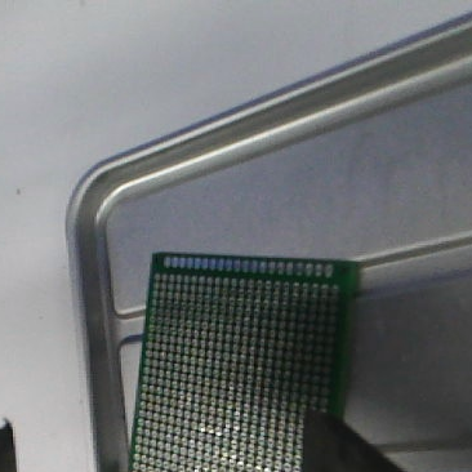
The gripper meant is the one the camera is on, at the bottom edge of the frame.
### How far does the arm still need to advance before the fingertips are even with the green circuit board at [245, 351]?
5.6 centimetres

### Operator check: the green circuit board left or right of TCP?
right

